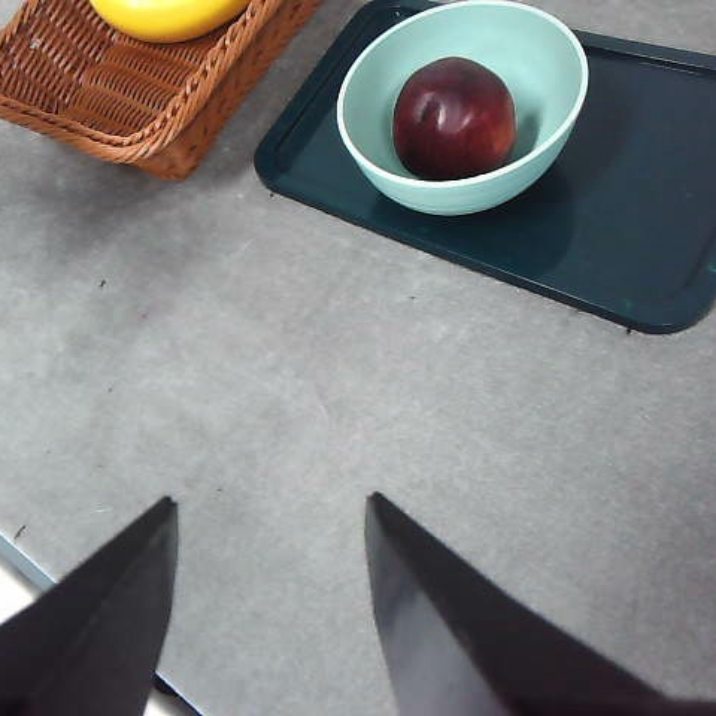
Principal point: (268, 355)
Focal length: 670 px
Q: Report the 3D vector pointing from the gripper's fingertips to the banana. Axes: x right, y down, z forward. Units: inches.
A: (-3.4, -10.2, 13.4)
